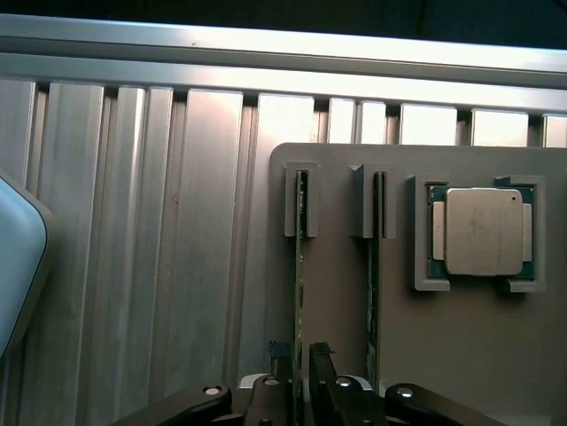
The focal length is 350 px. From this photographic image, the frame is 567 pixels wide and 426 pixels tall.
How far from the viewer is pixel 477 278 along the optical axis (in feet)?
0.59

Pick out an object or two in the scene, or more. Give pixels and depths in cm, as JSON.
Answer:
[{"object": "silver processor chip", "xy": [483, 231], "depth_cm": 16.9}, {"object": "notched post", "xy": [301, 200], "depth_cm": 16.6}, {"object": "grey holder", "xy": [341, 302], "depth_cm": 18.3}, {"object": "slatted table", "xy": [177, 231], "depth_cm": 19.5}, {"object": "ram", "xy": [299, 267], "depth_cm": 16.7}]

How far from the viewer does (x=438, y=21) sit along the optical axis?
1083mm

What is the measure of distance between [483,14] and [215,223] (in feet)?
4.21

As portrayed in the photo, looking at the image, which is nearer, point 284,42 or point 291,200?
point 291,200

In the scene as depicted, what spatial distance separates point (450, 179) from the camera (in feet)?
0.61

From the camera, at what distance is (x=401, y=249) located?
0.18m

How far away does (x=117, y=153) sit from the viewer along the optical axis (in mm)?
197

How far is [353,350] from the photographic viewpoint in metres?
0.18

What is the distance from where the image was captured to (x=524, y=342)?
7.13 inches

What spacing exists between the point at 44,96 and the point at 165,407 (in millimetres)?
195

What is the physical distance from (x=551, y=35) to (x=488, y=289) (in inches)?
51.45

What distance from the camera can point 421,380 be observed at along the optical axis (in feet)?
0.59

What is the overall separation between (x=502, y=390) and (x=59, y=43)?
0.31 meters

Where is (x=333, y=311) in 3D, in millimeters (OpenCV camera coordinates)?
(27, 49, 183)

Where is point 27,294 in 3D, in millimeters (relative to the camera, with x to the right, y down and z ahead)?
(-119, 36, 161)
